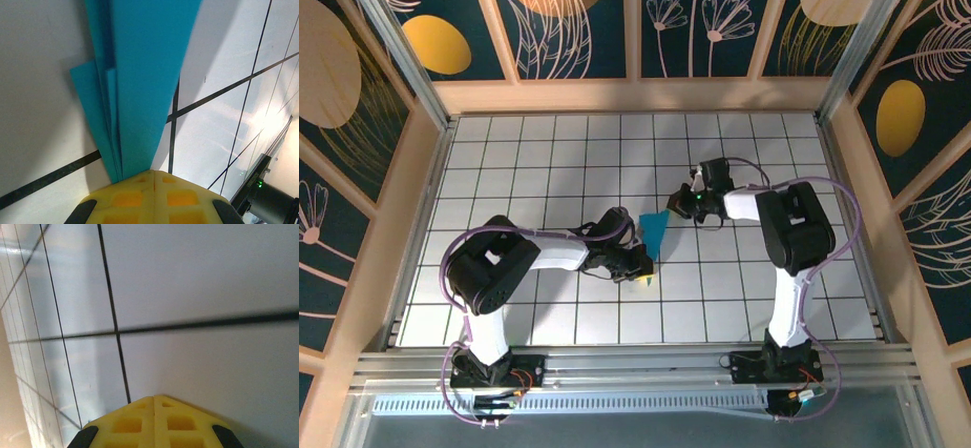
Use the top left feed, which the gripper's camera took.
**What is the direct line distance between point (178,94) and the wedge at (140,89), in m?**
0.03 metres

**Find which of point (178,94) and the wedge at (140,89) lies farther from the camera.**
point (178,94)

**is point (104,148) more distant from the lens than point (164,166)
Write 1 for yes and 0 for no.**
0

